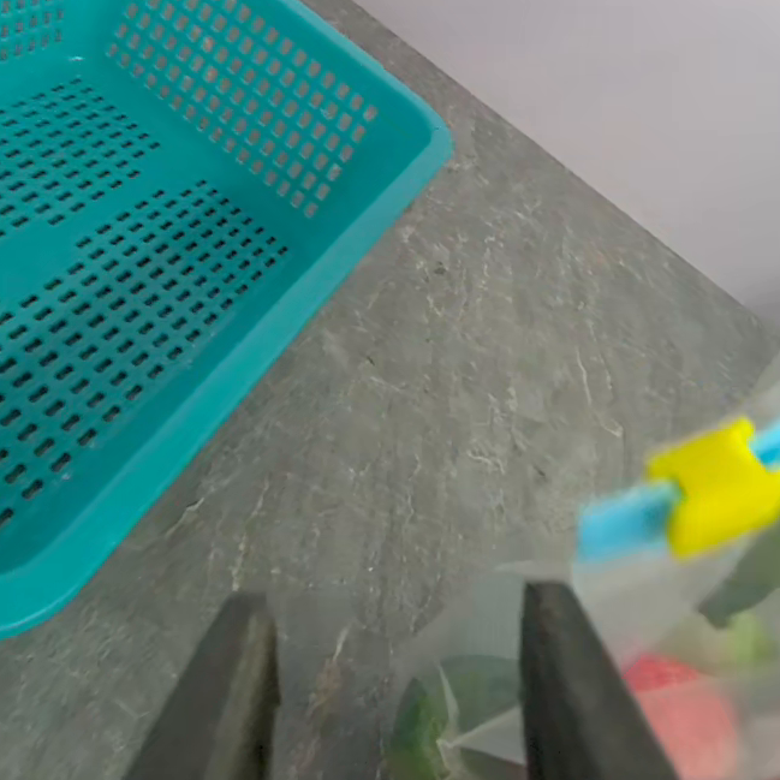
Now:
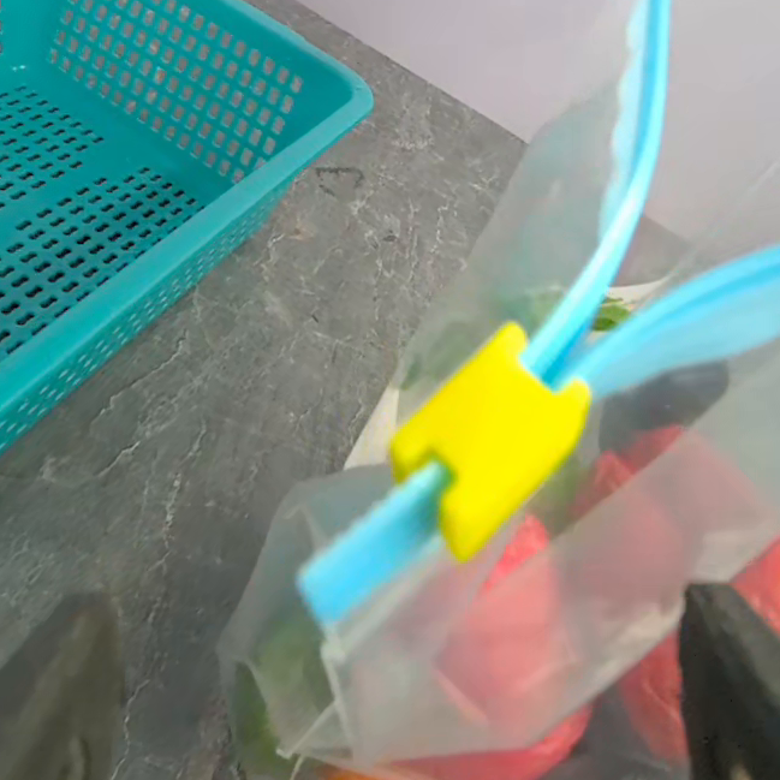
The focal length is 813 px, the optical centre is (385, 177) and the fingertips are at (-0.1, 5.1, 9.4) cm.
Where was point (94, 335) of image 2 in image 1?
[206, 423]
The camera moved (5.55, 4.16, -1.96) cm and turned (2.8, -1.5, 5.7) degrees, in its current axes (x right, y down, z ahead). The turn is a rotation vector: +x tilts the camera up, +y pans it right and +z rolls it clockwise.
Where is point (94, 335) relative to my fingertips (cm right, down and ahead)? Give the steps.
In image 1: (206, 423)
Lens distortion: small
Corrected for the turn = (206, 423) rotated by (-2.8, 1.5, -5.7) degrees = (253, 481)
Disparity in x = 253 − 94 = 159 px
Pixels from centre = 253 − 385 = -132 px
Depth = (focal length × move right − pixels from centre × move ahead) ÷ disparity = (813 × 5.55 − (-132) × (-1.96)) ÷ 159 = (4512.15 − 258.72) ÷ 159 = 4253.43 ÷ 159 = 26.8 cm
Right of the camera ≈ -9.6 cm
Down from the camera ≈ 4.9 cm
Offset = (right, down, depth) − fingertips = (-9.6, 4.9, 26.8) − (-0.1, 5.1, 9.4) = (-9.5, -0.2, 17.4) cm
Between the fingers? no
